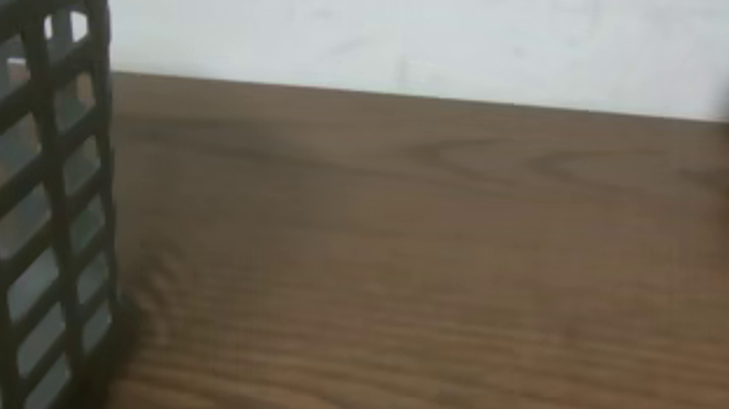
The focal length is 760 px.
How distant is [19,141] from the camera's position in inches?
9.61

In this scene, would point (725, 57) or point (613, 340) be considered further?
point (725, 57)

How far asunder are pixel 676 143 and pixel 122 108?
419mm

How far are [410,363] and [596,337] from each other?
3.78 inches

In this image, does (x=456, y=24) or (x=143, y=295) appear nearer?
(x=143, y=295)

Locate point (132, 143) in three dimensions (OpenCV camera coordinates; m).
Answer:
(-0.157, -0.041, 0.539)

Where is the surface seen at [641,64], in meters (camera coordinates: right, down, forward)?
(0.220, -0.111, 0.585)

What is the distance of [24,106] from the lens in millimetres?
230

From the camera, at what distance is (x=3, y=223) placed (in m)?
0.250

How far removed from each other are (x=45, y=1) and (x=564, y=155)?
38.7cm

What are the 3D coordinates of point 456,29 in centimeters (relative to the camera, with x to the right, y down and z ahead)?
(7.3, -13.6, 59.0)

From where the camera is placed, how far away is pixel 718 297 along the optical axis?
1.305 ft

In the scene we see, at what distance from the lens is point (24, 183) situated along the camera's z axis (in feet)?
0.772

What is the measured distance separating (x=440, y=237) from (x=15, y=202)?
261mm

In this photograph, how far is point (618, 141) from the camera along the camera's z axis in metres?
0.563

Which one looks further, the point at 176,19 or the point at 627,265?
the point at 176,19

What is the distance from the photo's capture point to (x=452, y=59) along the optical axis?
0.604 m

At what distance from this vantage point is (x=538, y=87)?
1.996ft

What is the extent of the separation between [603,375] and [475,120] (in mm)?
281

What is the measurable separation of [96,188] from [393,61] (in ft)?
1.187

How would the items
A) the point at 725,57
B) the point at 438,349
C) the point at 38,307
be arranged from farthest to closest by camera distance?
the point at 725,57, the point at 438,349, the point at 38,307

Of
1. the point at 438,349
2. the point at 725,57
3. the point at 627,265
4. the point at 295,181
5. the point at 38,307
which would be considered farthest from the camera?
the point at 725,57

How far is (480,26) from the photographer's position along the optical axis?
58.7 centimetres
